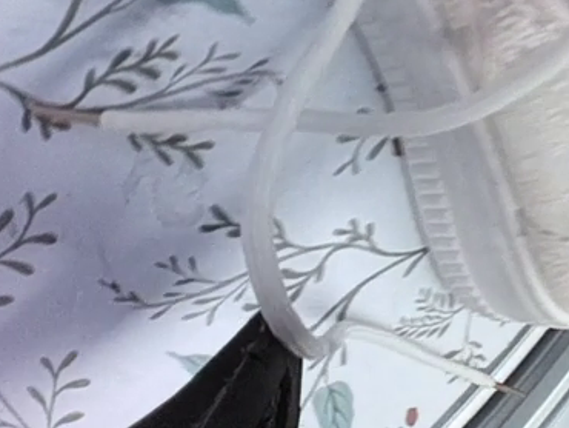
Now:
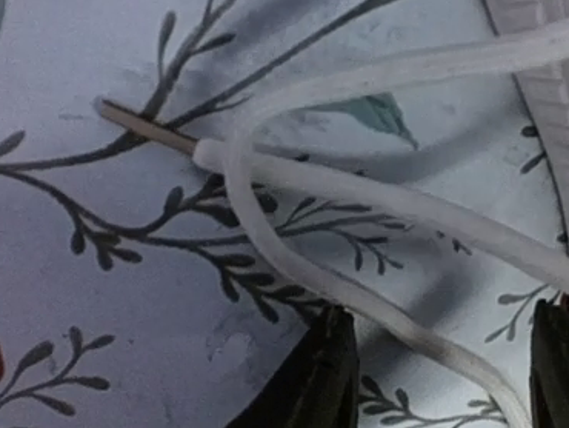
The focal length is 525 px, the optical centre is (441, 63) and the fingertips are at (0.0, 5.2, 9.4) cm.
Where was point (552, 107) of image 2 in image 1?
out of view
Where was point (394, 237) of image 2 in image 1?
[246, 91]
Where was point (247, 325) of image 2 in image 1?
[150, 169]
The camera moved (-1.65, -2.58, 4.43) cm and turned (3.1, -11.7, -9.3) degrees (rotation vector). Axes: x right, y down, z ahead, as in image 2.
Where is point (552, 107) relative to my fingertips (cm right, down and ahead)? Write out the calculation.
Match in image 1: out of view, so can't triangulate
Depth ≈ 10.1 cm
Right of the camera = (x − centre x) × depth ÷ focal length = (552 − 441) × 10.1 ÷ 525 = 2.1 cm
Down from the camera = (y − centre y) × depth ÷ focal length = (107 − 63) × 10.1 ÷ 525 = 0.8 cm
Offset = (right, down, depth) − fingertips = (2.1, 0.8, 10.1) − (0.0, 5.2, 9.4) = (2.1, -4.4, 0.7) cm
Between the fingers? no
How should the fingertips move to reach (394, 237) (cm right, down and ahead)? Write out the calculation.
Match in image 1: (246, 91)
Lens distortion: small
With the camera's turn undone = (246, 91) rotated by (-3.1, 11.7, 9.3) degrees = (356, 95)
Disparity in y = 95 − 237 = -142 px
Pixels from centre = 95 − 63 = 32 px
Depth = (focal length × move down − pixels from centre × move ahead) ÷ disparity = (525 × (-2.58) − 32 × 4.43) ÷ (-142) = (-1354.5 − 141.76) ÷ (-142) = -1496.26 ÷ (-142) = 10.5 cm
Right of the camera = (x − centre x) × depth ÷ focal length = (394 − 441) × 10.5 ÷ 525 = -0.9 cm
Down from the camera = (y − centre y) × depth ÷ focal length = (237 − 63) × 10.5 ÷ 525 = 3.5 cm
Offset = (right, down, depth) − fingertips = (-0.9, 3.5, 10.5) − (0.0, 5.2, 9.4) = (-0.9, -1.7, 1.1) cm
Between the fingers? no
